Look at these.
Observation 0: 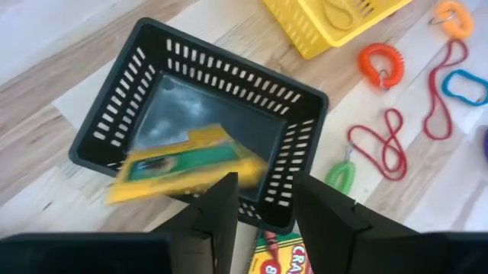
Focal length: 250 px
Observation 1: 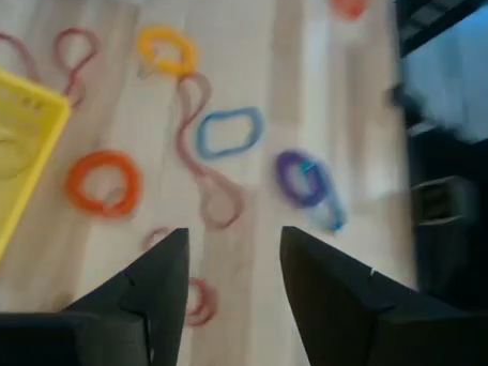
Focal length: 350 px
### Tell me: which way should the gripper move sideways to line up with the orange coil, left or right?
left

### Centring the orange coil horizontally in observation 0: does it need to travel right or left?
left

